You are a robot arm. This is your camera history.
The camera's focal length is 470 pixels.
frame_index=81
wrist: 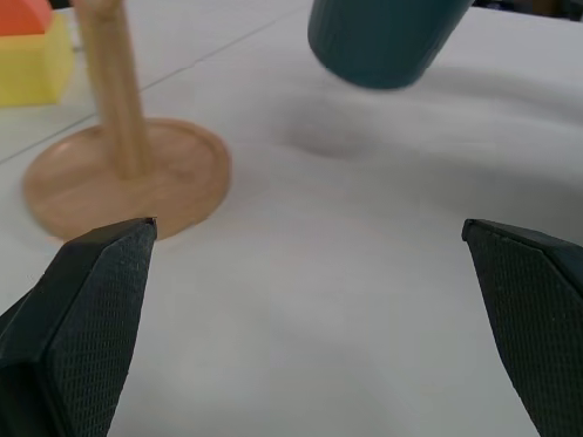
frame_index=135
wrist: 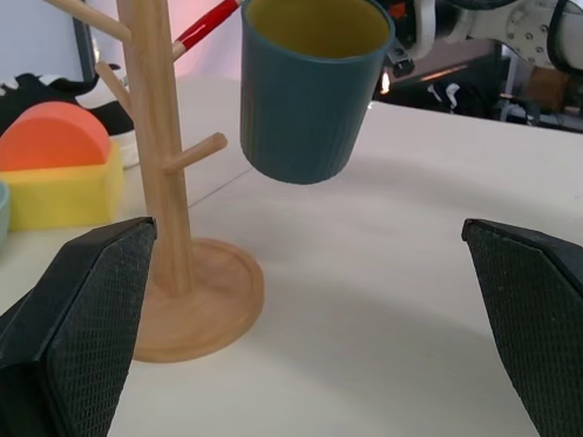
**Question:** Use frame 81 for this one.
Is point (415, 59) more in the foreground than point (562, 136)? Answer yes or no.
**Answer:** Yes.

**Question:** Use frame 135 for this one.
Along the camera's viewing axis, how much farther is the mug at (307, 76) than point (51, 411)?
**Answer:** 16.8 cm.

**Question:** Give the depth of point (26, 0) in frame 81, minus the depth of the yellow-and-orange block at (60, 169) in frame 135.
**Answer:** -6.9 cm.

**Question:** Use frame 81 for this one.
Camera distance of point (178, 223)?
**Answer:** 25.8 cm.

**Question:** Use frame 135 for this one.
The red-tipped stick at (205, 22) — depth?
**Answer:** 25.9 cm.

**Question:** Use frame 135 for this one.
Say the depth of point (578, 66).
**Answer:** 30.9 cm.

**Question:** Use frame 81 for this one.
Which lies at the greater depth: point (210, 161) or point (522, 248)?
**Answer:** Point (210, 161).

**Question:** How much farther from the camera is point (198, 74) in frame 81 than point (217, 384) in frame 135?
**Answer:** 14.9 cm.

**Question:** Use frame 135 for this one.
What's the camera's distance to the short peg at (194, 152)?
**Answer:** 25.1 cm.

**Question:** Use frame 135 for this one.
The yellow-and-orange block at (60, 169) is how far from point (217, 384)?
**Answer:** 26.3 cm.

